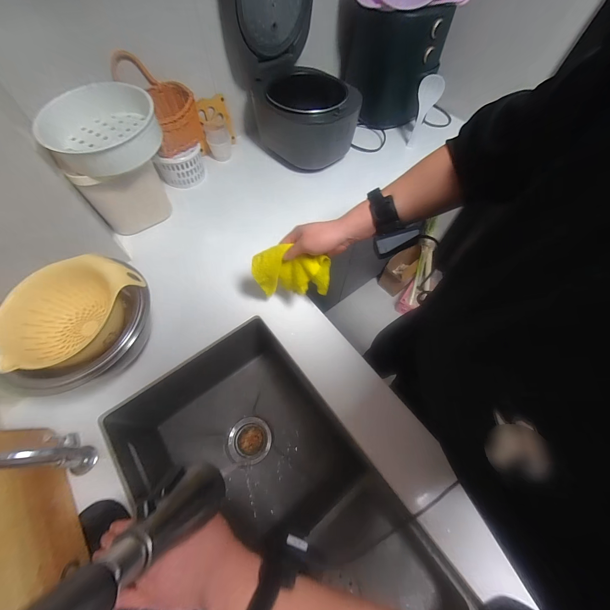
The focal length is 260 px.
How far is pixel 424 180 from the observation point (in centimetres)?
38.1

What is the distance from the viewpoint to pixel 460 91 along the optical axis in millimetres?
960

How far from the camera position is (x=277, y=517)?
1.941ft

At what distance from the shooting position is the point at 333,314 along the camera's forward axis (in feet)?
5.365

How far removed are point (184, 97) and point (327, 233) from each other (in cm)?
63.6

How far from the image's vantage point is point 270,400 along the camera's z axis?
73.2 centimetres

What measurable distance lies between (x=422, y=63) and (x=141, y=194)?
0.941 meters

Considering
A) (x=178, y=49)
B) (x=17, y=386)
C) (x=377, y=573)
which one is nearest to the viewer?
(x=17, y=386)

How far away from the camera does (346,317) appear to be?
66.03 inches

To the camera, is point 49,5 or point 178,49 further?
point 178,49

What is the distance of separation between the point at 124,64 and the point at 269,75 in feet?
1.245

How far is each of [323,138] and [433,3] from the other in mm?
465

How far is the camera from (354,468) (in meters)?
0.668

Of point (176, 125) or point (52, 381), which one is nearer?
point (52, 381)

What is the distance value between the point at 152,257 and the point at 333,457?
705mm

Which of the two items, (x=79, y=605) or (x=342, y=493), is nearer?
(x=79, y=605)

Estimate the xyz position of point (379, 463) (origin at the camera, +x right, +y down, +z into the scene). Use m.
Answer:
(0.136, 0.287, 0.481)

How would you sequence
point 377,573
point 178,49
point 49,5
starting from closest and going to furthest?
point 377,573 → point 49,5 → point 178,49

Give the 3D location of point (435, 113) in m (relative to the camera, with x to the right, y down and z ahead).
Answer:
(0.481, -0.706, 0.978)

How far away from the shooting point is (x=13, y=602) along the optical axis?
295 mm

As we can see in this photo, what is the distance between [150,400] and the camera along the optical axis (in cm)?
64.9

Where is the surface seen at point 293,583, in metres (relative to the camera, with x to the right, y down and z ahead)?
(-0.011, 0.264, 0.251)

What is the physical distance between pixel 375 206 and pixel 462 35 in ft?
2.920
